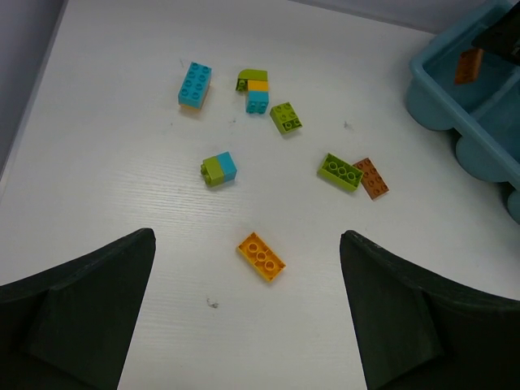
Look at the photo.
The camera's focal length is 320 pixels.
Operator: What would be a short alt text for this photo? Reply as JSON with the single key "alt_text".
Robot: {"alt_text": "Toy building bricks scattered on a pale surface beneath a dark two-fingered gripper"}
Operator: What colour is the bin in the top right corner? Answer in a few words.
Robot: Dull blue or teal
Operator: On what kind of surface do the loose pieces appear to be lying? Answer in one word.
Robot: Table
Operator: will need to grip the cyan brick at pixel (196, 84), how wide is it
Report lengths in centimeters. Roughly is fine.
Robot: 4 centimeters
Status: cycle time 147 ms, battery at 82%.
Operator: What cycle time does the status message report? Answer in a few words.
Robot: 147 ms
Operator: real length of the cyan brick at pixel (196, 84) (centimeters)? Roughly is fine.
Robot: 7 centimeters
